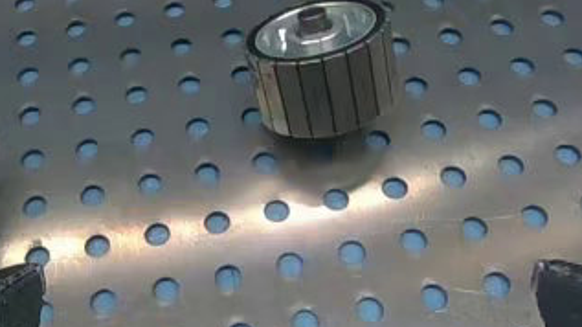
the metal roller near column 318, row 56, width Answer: Somewhere near 40 mm.
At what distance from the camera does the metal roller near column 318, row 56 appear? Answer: I'd say 209 mm.
